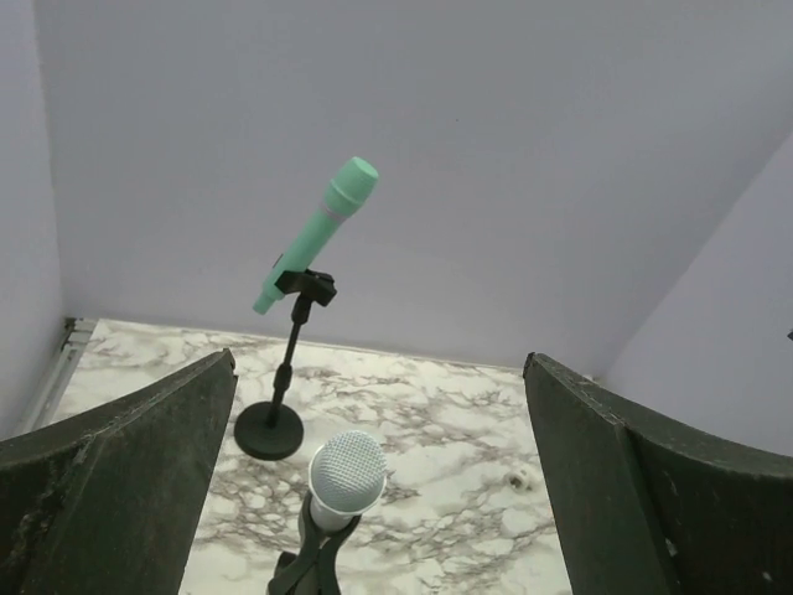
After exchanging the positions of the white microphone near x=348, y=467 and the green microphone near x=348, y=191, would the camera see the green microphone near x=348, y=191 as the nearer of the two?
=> yes
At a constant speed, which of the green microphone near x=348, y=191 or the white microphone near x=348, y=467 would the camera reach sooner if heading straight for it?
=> the white microphone
